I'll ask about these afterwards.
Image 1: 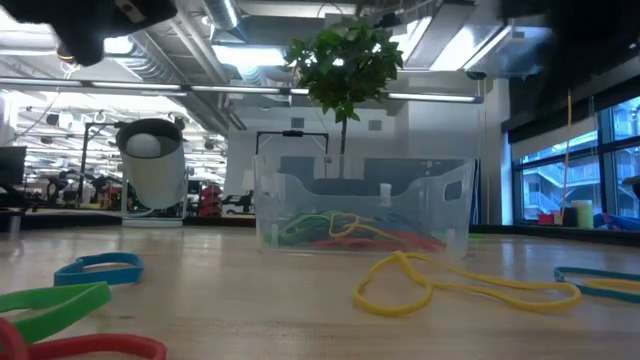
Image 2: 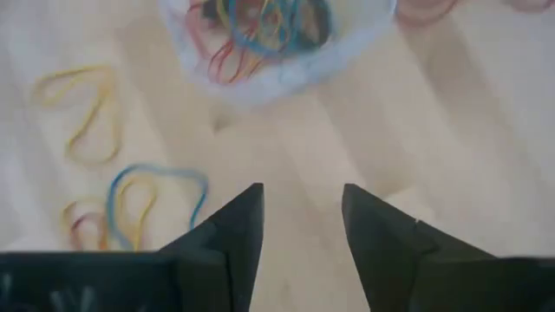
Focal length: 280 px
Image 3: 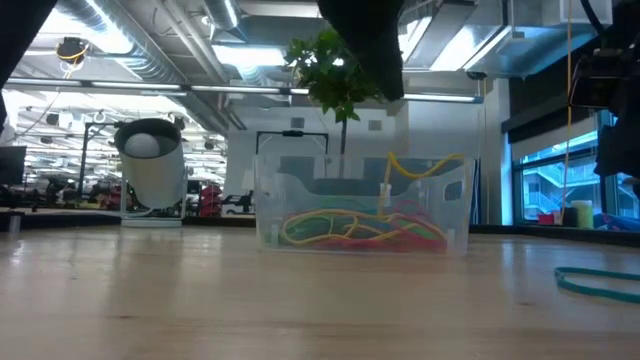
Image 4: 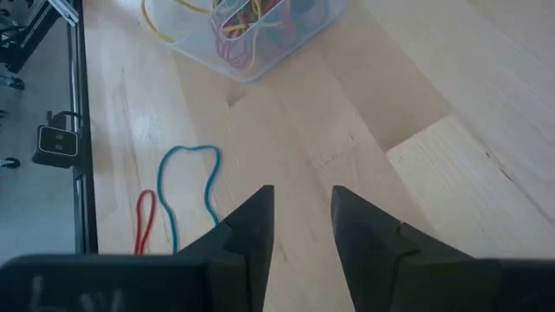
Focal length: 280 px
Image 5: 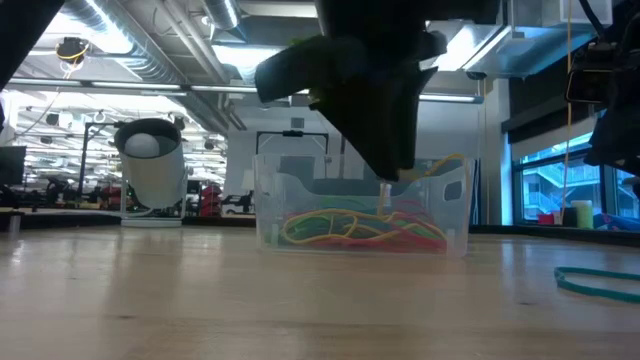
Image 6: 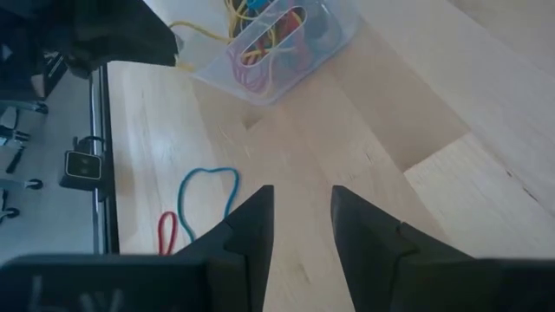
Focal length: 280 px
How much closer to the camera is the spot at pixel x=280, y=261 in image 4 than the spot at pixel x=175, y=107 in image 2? 0.046m
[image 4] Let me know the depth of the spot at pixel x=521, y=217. approximately 0.140m
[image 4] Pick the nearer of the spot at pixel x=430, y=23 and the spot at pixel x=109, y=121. the spot at pixel x=430, y=23
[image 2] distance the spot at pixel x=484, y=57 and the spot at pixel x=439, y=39 approximately 0.042m
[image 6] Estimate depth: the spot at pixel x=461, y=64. approximately 0.181m
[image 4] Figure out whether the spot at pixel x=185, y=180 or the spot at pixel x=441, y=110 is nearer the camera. the spot at pixel x=441, y=110
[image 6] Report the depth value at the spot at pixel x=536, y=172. approximately 0.146m
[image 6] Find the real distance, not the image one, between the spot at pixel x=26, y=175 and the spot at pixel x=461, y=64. approximately 4.222m
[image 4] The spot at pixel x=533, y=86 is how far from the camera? approximately 0.150m
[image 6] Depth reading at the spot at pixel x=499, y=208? approximately 0.151m
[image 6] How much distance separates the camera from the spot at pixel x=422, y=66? approximately 0.195m
